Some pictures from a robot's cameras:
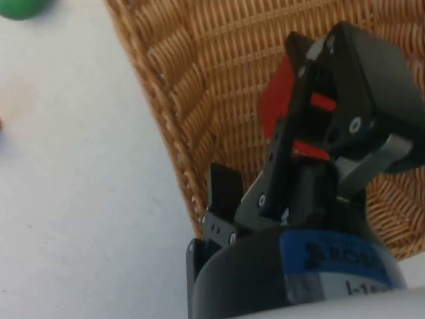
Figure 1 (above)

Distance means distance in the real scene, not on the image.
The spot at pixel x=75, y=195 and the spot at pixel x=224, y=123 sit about 0.167 m from each other.
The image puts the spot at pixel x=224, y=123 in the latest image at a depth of 0.351 m.
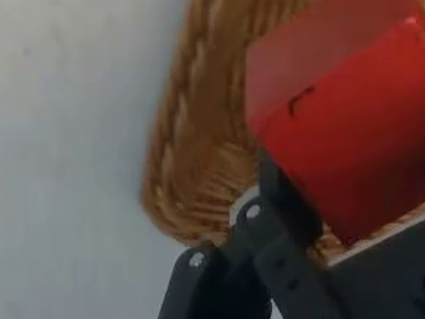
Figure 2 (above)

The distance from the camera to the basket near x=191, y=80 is 0.353 m.
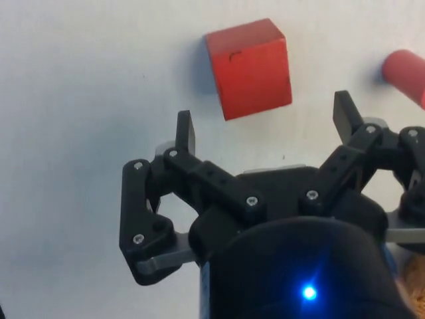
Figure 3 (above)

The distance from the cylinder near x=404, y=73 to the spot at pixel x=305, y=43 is 0.077 m.
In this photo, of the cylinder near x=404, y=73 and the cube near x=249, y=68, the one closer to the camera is the cube.
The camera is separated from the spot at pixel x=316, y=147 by 0.368 m.
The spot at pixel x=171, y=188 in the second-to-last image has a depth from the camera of 0.386 m.
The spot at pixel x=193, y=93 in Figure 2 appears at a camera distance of 0.357 m.
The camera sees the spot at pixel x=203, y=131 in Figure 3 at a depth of 0.347 m.
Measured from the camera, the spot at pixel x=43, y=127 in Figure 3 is 0.331 m away.
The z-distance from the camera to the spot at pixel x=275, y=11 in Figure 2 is 0.392 m.
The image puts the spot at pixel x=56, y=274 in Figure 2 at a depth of 0.488 m.
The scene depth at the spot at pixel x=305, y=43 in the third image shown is 0.316 m.
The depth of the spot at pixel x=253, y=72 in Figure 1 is 0.327 m.
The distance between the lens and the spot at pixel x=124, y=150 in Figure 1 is 0.384 m.
